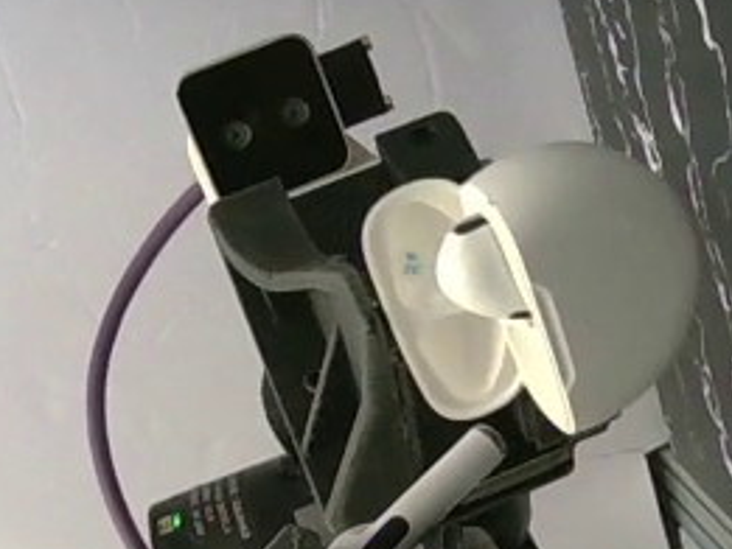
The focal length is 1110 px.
What's the distance to the surface at (475, 354) from the camera position?
(A) 0.37 m
(B) 0.19 m
Answer:
B
How far back from the lens is the surface at (309, 541)?
(A) 0.13 m
(B) 0.20 m
(C) 0.31 m
(D) 0.08 m
Answer:
A
In terms of distance from the camera, does the surface at (629, 441) exceed the surface at (217, 180)?
(A) No
(B) Yes
Answer:
B
What distance is the surface at (542, 530) from the camera at?
(A) 0.40 m
(B) 0.83 m
Answer:
B
Determine whether the surface at (447, 247) is positioned farther from the camera than the surface at (688, 163).
(A) No
(B) Yes
Answer:
A
